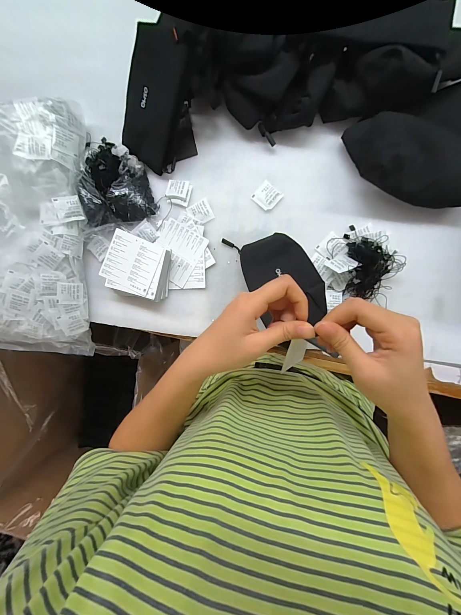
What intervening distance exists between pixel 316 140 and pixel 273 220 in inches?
6.04

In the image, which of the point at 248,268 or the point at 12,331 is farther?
the point at 12,331

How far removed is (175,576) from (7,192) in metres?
0.600

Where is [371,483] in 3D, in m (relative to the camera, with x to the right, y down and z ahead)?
(0.117, 0.146, 0.205)

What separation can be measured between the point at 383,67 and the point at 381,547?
1.790 feet

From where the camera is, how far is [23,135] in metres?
0.428

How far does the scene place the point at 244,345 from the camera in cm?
22.8

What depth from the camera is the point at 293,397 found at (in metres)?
0.316

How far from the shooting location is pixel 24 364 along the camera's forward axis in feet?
2.690

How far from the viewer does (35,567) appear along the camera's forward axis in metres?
0.161

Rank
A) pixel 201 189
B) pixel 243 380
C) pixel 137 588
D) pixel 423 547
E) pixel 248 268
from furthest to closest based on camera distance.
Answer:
pixel 201 189, pixel 248 268, pixel 243 380, pixel 423 547, pixel 137 588

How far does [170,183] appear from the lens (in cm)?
46.2

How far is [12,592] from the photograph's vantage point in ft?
0.490

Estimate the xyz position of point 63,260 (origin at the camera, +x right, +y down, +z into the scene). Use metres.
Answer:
(-0.303, -0.086, 0.450)

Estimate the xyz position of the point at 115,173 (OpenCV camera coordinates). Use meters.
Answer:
(-0.205, -0.240, 0.442)

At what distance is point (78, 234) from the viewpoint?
0.459 meters

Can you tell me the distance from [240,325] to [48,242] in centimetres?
41.7

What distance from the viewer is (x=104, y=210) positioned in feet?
1.463

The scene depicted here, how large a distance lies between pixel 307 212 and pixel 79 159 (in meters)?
0.432

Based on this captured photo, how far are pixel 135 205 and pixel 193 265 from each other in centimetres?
15.2

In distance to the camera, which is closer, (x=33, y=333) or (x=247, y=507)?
(x=247, y=507)

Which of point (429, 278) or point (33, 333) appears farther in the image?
point (33, 333)

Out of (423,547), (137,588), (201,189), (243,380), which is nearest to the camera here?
(137,588)
